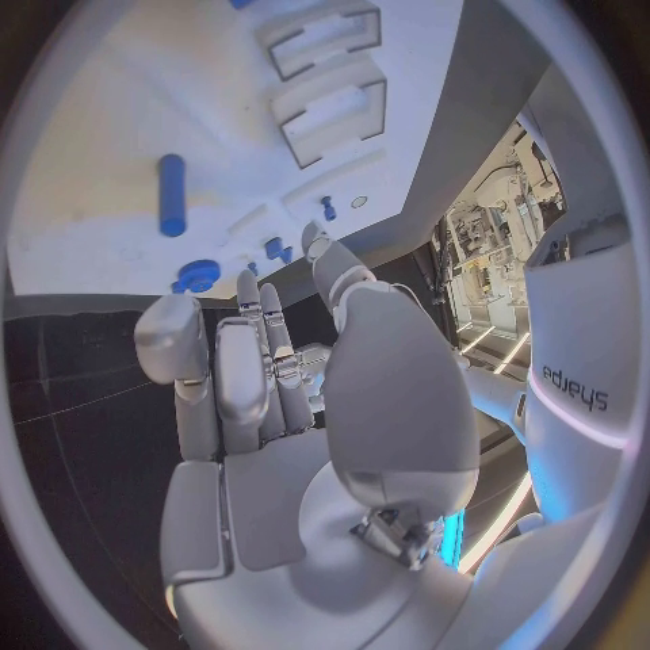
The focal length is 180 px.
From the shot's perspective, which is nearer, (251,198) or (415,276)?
(251,198)

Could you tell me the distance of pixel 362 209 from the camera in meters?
0.23

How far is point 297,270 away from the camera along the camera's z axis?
0.40 metres

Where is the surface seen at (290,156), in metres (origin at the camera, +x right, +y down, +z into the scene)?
(-0.022, -0.107, 0.123)

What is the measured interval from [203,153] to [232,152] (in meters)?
0.02

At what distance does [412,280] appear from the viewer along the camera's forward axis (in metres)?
0.70

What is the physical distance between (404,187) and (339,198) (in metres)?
0.10

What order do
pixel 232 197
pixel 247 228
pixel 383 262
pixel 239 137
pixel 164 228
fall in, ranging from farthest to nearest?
pixel 383 262, pixel 247 228, pixel 232 197, pixel 239 137, pixel 164 228

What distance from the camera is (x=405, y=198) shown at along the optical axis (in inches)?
9.58

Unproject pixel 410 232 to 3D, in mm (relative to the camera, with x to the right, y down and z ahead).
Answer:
(237, -189, 414)

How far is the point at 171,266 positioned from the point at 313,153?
19.7cm

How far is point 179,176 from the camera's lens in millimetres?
75

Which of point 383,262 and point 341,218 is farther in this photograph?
point 383,262

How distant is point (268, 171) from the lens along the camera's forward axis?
0.13 meters

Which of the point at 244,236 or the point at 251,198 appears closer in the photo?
the point at 251,198

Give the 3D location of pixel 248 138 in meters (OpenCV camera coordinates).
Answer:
(-0.047, -0.101, 0.095)

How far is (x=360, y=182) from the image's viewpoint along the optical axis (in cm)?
17.6

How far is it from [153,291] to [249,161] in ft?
0.73

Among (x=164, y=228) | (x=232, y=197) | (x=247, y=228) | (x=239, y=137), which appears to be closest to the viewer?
(x=164, y=228)

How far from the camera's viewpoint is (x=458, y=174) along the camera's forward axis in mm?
201

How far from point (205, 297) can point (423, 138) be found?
0.39 meters

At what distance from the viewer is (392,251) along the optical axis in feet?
1.74

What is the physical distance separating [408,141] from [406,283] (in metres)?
0.64
